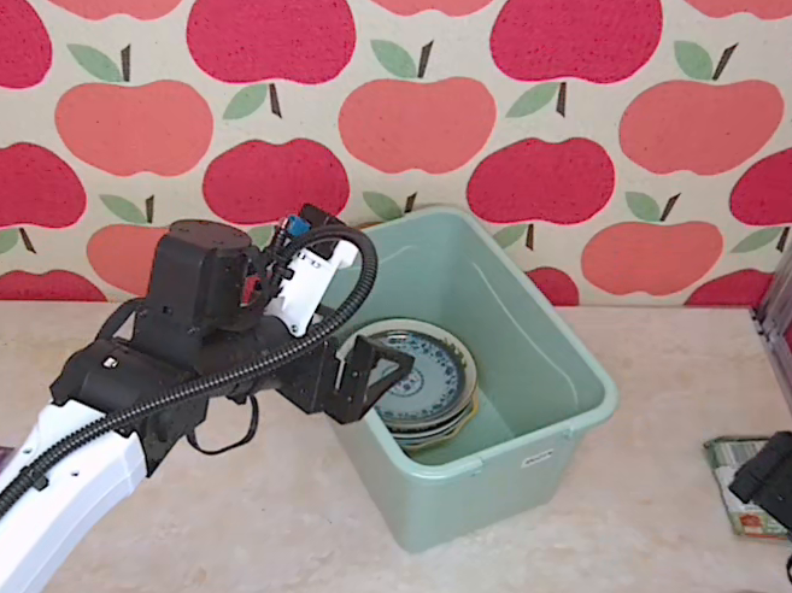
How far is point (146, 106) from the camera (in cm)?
103.8
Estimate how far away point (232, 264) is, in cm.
58.5
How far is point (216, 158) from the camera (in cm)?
110.0
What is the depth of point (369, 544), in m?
1.004
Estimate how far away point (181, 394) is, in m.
0.517
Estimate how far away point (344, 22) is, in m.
0.973
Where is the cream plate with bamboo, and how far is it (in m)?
(457, 427), 1.073 m
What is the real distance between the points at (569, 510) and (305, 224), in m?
0.558
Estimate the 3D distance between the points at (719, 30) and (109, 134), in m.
0.706
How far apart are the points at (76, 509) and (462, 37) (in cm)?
73.3
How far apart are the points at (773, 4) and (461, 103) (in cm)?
34.2
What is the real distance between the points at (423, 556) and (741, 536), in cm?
36.3
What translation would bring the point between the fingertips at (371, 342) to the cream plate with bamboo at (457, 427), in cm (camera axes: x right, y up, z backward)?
12.8, -8.4, -32.2
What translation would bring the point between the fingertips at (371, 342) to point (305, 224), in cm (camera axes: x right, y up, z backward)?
-5.6, 8.0, 10.8
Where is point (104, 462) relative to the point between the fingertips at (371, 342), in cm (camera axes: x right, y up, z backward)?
-17.4, -8.4, 23.4
